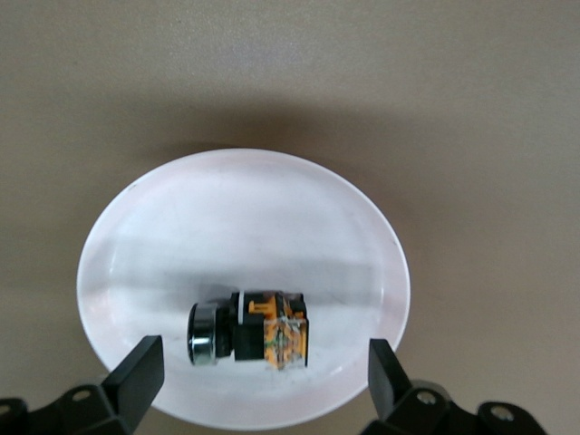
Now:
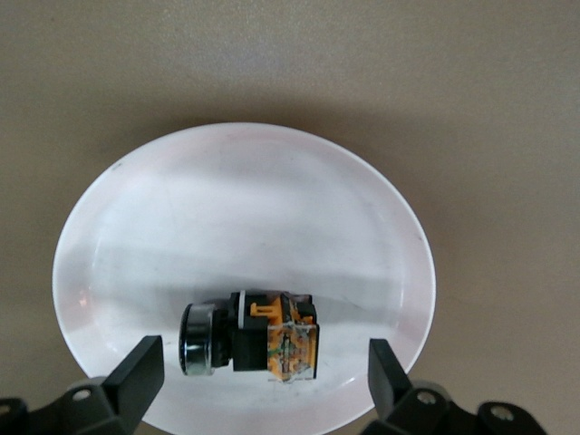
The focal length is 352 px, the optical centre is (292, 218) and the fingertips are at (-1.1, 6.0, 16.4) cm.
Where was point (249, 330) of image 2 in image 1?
[248, 325]
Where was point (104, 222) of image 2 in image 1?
[120, 233]
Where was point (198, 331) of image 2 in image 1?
[203, 327]
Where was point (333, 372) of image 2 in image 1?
[323, 361]
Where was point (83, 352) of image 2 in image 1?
[102, 344]
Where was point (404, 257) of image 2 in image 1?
[382, 258]
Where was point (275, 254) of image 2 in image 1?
[270, 257]
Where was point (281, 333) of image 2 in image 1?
[275, 327]
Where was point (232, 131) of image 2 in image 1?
[230, 155]
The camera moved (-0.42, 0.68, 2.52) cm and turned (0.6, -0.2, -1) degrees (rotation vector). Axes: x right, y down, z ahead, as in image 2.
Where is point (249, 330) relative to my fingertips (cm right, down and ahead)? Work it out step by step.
Match in image 1: (248, 325)
Lens distortion: small
With the camera's turn undone = (248, 325) rotated by (-0.6, 0.2, 1) degrees = (247, 328)
Shift in x = 247 - 249 = -2 px, too small to triangulate
Estimated depth ≈ 16.3 cm
Right of the camera = (x - centre x) × depth / focal length = (249 - 292) × 16.3 / 352 = -2.0 cm
Down from the camera = (y - centre y) × depth / focal length = (330 - 218) × 16.3 / 352 = 5.2 cm
From the fingertips = (right, down, depth) - fingertips = (-2.0, 5.2, 16.3) - (-1.1, 6.0, 16.4) = (-0.9, -0.8, -0.1) cm
Between the fingers? yes
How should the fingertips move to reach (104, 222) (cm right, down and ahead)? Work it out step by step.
Match in image 1: (120, 233)
Lens distortion: small
With the camera's turn undone = (120, 233) rotated by (-0.6, 0.2, 1) degrees = (121, 234)
Shift in x = 121 - 104 = 17 px
Pixels from centre = 121 - 292 = -171 px
Depth = (focal length × move right - pixels from centre × move ahead) / shift = (352 × (-0.42) - (-171) × 2.52) / 17 = (-147.84 - (-430.92)) / 17 = 283.08 / 17 = 16.7 cm
Right of the camera = (x - centre x) × depth / focal length = (104 - 292) × 16.7 / 352 = -8.9 cm
Down from the camera = (y - centre y) × depth / focal length = (222 - 218) × 16.7 / 352 = 0.2 cm
From the fingertips = (right, down, depth) - fingertips = (-8.9, 0.2, 16.7) - (-1.1, 6.0, 16.4) = (-7.8, -5.8, 0.3) cm
Between the fingers? no
